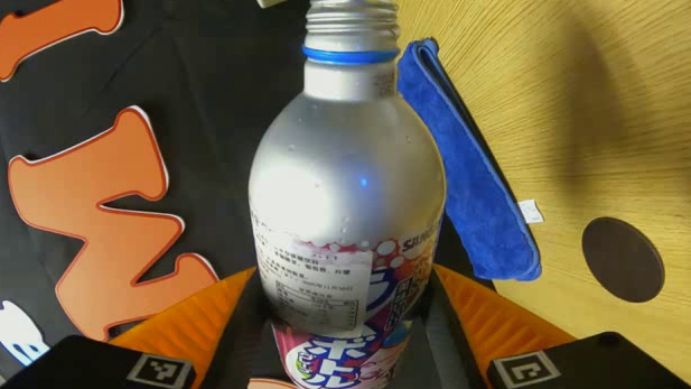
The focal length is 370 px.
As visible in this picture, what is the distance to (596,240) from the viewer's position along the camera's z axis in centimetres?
29.1

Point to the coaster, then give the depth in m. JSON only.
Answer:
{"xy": [624, 259], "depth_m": 0.257}

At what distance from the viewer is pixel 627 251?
0.25 m

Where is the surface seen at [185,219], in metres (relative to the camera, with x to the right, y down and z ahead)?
(-0.270, 0.057, 0.569)

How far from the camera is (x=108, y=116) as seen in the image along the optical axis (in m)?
0.47

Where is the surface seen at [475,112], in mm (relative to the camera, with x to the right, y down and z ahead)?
(153, -104, 390)

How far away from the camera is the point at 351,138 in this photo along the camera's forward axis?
8.9 centimetres

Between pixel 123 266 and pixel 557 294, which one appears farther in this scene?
pixel 123 266

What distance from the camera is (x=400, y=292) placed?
0.11 m

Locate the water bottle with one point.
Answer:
(348, 195)

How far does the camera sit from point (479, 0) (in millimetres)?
260

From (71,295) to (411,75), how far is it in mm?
752

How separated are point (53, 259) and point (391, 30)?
73.8cm

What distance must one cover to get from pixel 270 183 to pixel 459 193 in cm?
43.1

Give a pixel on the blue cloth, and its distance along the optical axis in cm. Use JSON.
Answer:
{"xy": [469, 161], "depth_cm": 42.7}

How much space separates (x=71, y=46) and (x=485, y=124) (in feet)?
2.07

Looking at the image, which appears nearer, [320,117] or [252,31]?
[320,117]

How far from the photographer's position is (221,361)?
0.294 feet

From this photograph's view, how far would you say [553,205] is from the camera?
1.107ft

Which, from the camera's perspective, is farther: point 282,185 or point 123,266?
point 123,266
